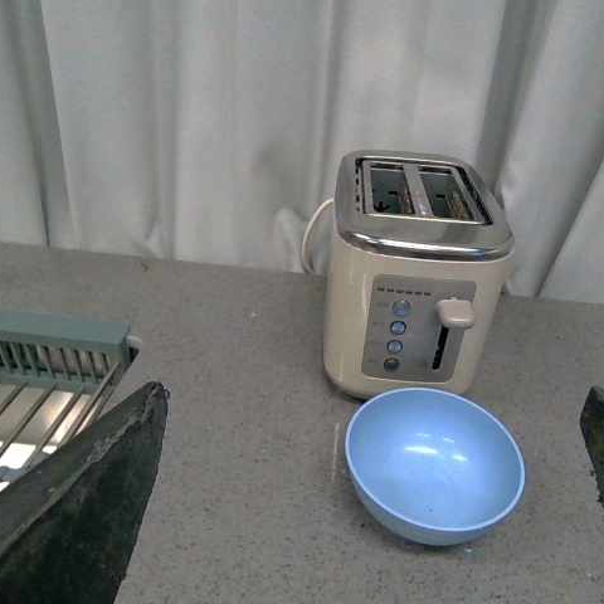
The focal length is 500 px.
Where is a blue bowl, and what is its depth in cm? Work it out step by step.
Pixel: (433, 463)
Endpoints: (381, 395), (485, 533)
Apparent size = √((485 - 381)² + (533 - 395)²) = 173 px
Physical size ≈ 13.8 cm
Distance from the camera = focal length × physical size / apparent size = 500 × 13.8 / 173 = 39.9 cm
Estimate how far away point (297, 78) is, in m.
0.572
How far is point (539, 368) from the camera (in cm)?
56.3
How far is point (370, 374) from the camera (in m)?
0.465
